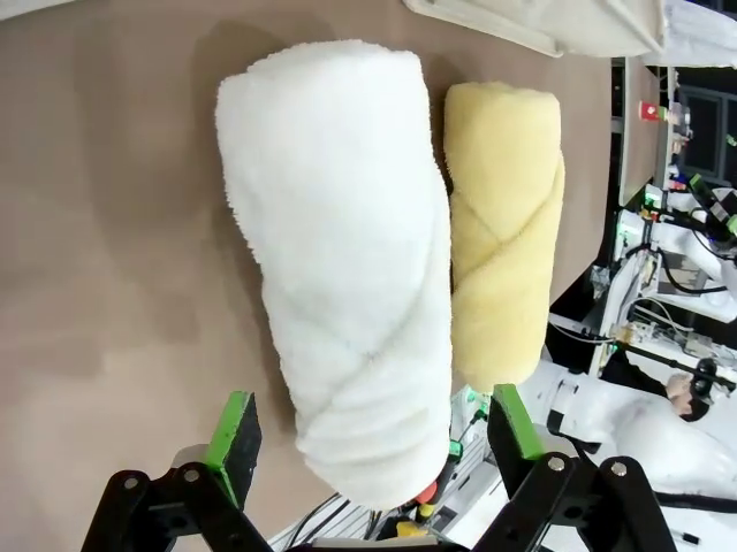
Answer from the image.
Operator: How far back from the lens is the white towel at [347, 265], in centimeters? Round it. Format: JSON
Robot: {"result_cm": 14}
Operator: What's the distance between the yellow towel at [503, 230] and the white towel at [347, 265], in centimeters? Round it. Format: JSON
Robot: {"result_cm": 14}
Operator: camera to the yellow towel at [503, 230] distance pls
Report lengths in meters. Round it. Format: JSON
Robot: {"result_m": 0.25}
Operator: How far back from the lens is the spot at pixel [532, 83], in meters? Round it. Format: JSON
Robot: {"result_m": 0.35}
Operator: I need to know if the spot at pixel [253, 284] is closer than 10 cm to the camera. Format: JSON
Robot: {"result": false}
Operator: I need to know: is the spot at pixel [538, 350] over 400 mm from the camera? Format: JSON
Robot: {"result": false}
